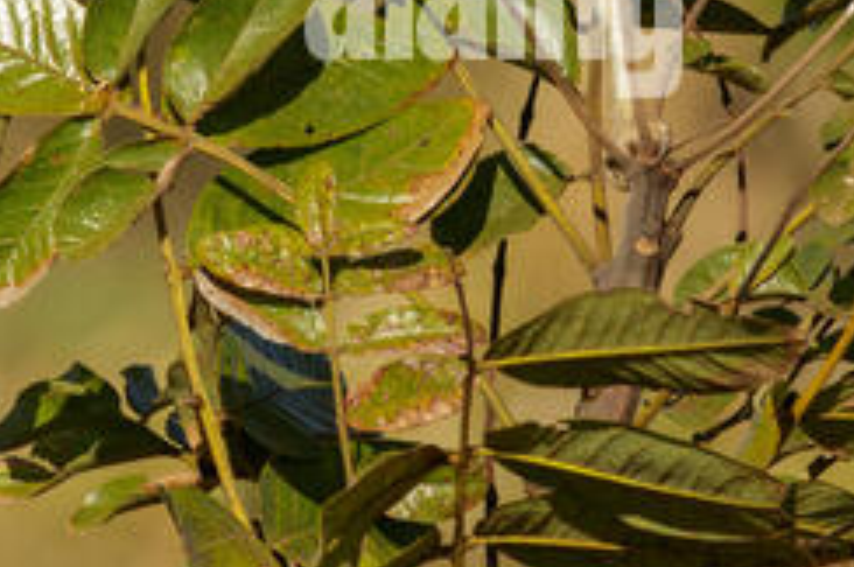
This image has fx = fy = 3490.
> From where this photo was taken, how far away is the green leaf at pixel column 743, row 561 (meters)?
Roughly 1.46 meters from the viewpoint.
> What is the depth value of the leaf with holes at pixel column 645, row 344 (meters)?
The depth is 1.41 meters.
> Straight-line distance, the point at column 267, row 204 to the leaf with holes at pixel column 645, row 344 (meters)?
Approximately 0.20 meters.
> Need depth of the point at column 110, row 33 from the camera. (Unit: meters)
That's 1.51 meters.
> Estimate depth: the point at column 635, row 327. (Unit: meters)
It's roughly 1.41 meters from the lens.
> Straight-line distance, the green leaf at pixel column 743, row 561 to the point at column 47, row 75 (meters)?
Roughly 0.37 meters.
> depth of the point at column 267, row 204
(Unit: meters)
It's roughly 1.53 meters from the lens.
> Quick one: depth of the point at column 47, row 75 (meters)?
About 1.52 meters.
